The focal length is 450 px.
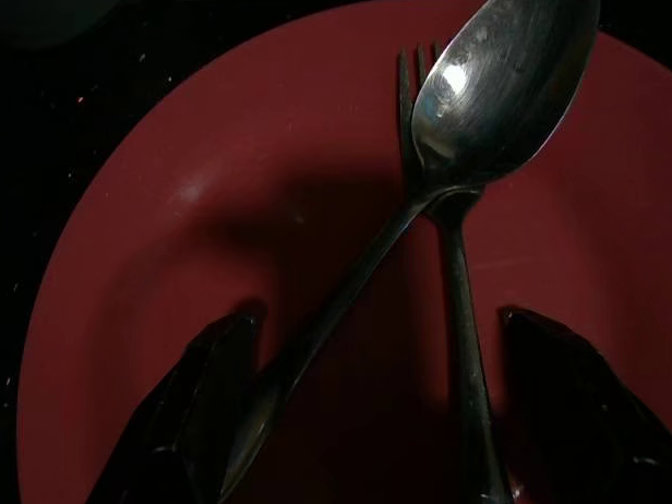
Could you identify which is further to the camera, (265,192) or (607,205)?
(265,192)

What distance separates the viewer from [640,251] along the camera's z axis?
0.103 metres

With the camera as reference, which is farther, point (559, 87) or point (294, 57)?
point (294, 57)

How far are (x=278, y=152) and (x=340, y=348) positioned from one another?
0.063 m

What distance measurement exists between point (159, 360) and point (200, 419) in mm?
50

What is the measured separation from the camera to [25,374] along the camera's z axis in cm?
11.3

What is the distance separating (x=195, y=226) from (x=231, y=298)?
2.6 cm

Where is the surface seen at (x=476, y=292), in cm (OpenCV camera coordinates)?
(3.7, 1.1, 11.5)

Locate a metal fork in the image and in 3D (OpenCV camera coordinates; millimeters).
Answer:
(454, 265), at (29, 3, 109)

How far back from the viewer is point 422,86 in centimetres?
12.2

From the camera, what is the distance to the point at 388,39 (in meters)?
0.128

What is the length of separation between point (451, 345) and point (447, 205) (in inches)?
1.39

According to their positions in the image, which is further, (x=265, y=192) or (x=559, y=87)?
(x=265, y=192)

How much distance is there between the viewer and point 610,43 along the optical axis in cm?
10.5

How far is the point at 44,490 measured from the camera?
0.337ft

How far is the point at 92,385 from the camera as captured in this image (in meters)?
0.114

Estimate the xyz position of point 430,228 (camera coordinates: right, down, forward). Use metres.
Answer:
(0.025, -0.006, 0.117)

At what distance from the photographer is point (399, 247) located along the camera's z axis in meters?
0.117
